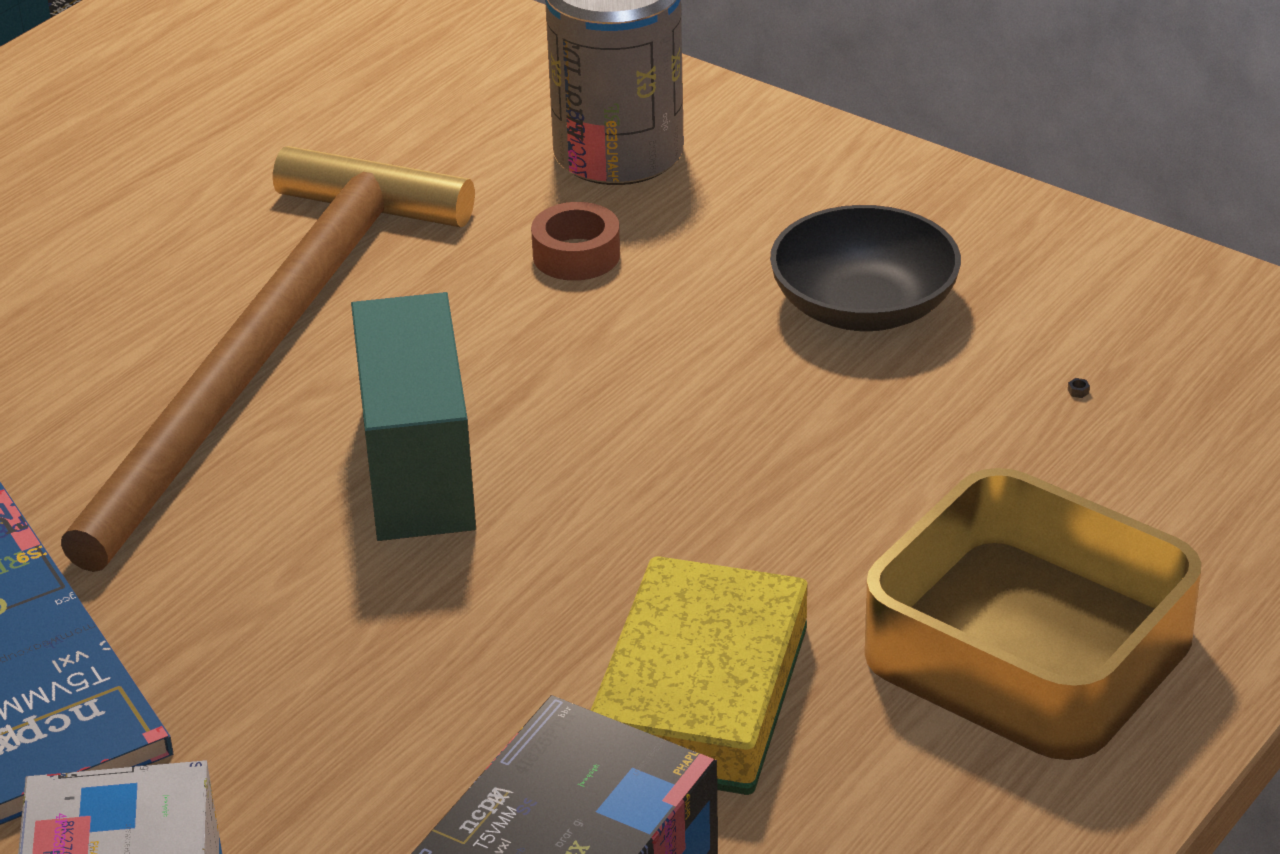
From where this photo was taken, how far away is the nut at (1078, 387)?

approximately 4.7 ft

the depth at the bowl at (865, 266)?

approximately 4.9 ft

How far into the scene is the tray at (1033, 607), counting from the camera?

approximately 4.2 ft

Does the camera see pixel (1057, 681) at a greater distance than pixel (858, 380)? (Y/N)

N

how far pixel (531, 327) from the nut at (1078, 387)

approximately 0.9 ft

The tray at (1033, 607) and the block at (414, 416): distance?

approximately 1.0 ft

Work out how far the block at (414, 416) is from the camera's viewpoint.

approximately 4.3 ft

